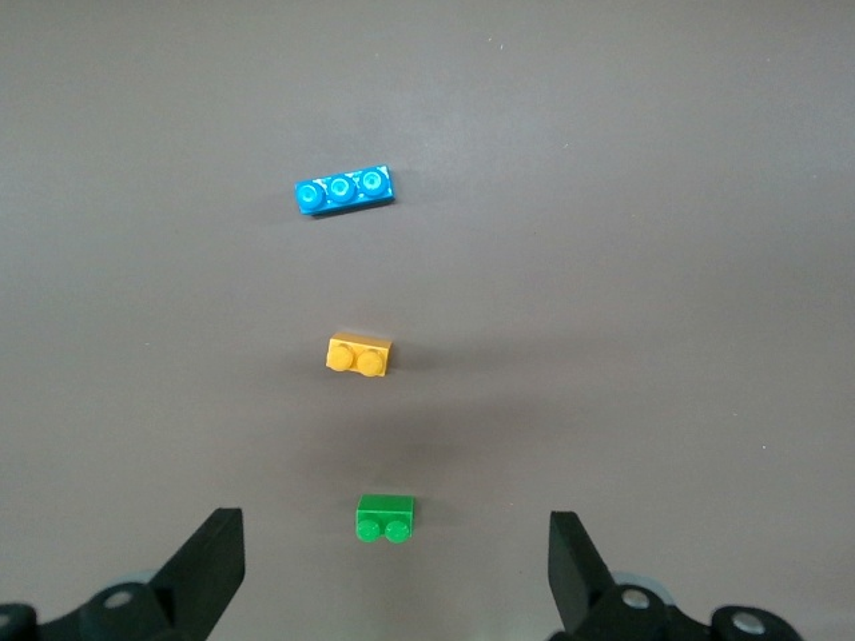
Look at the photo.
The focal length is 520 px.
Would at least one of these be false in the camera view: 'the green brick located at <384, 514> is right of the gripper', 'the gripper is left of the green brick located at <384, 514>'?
yes
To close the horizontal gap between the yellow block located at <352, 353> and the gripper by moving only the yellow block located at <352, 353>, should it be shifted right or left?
right
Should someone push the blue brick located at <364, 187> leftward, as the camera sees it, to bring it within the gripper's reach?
no
